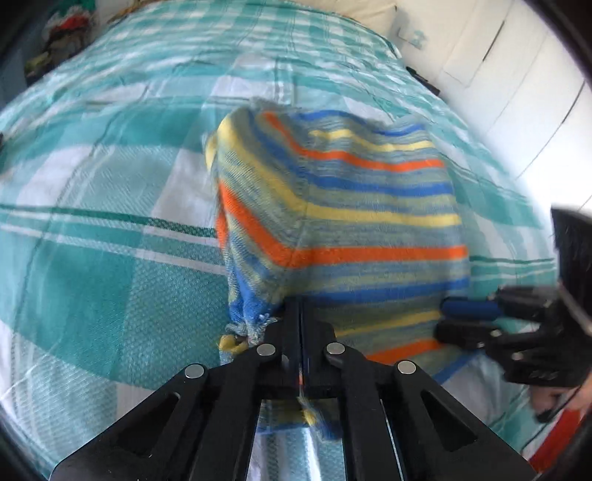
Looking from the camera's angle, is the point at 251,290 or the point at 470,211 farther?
the point at 470,211

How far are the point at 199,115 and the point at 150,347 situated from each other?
209 mm

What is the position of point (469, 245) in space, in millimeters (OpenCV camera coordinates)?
(189, -1, 192)

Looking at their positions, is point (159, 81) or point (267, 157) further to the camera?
point (159, 81)

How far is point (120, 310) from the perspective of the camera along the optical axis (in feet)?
0.306

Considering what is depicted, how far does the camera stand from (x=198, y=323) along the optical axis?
0.104 metres

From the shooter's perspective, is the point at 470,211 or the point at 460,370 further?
the point at 470,211

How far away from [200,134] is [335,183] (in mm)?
127

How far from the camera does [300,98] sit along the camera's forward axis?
25.0 cm

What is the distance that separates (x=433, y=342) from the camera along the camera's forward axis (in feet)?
0.399

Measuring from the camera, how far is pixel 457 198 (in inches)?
9.11

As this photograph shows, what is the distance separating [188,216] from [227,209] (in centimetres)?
3.0

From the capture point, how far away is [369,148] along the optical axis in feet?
0.677

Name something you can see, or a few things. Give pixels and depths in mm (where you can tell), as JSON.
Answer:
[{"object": "white wall", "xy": [518, 74]}, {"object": "small knitted garment", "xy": [343, 221], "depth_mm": 147}]

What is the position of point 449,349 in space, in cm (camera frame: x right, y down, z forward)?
(11.0, 7.2, 12.1)

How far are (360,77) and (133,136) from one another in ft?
1.747

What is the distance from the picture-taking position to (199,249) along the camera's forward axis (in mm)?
124

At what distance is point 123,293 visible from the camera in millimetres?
98
